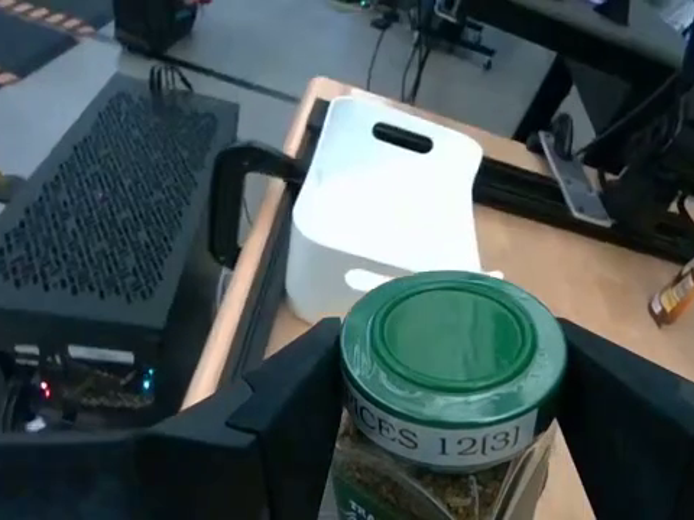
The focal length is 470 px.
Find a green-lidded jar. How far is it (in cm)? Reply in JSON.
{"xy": [453, 340], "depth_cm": 8.8}
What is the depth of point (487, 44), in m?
3.541
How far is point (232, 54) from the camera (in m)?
2.293
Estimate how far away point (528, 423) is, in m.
0.078
